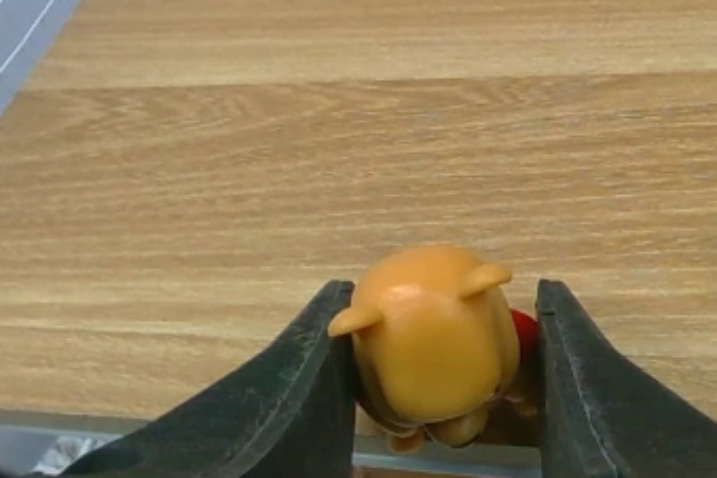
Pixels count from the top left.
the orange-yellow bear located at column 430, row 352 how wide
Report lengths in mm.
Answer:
25
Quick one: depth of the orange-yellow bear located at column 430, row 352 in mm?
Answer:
120
